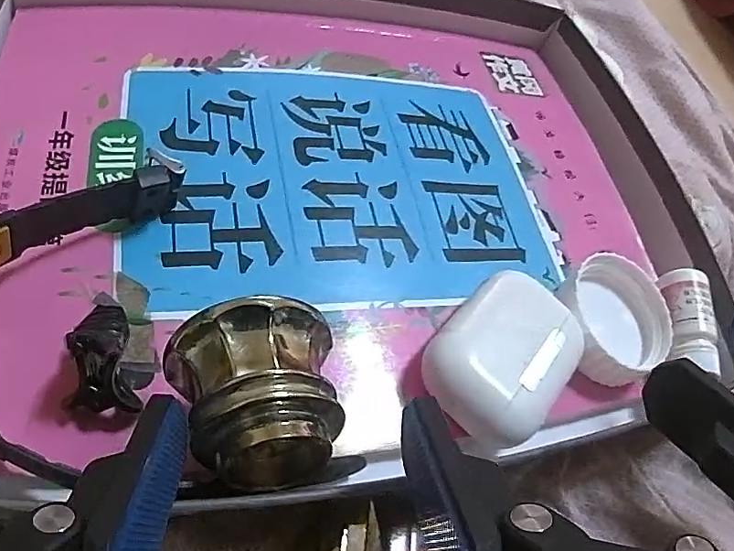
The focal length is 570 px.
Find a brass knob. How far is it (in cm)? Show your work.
Position in the image: (259, 378)
Edges: (235, 299), (277, 489)
Apparent size = √((277 − 235)² + (489 − 299)²) = 195 px
Actual size ≈ 4.4 cm
Distance = focal length × actual size ÷ apparent size = 570 × 4.4 ÷ 195 = 12.9 cm
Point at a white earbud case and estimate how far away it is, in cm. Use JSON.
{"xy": [501, 360], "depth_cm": 15.9}
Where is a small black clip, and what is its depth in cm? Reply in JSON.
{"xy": [103, 360], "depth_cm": 13.9}
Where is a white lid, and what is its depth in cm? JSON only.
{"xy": [620, 318], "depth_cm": 19.2}
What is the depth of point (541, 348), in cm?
16.4
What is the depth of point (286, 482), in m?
0.122
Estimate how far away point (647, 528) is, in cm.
16.9
